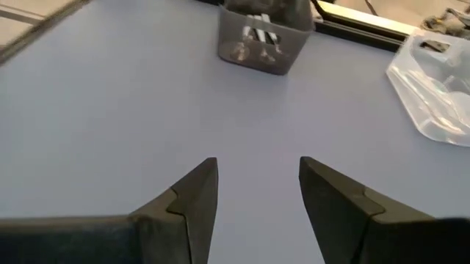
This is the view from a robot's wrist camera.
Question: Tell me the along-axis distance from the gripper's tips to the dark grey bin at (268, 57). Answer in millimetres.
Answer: Close to 282 millimetres.

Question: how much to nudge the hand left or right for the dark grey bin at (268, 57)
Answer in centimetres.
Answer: 4.0 centimetres to the right, roughly.

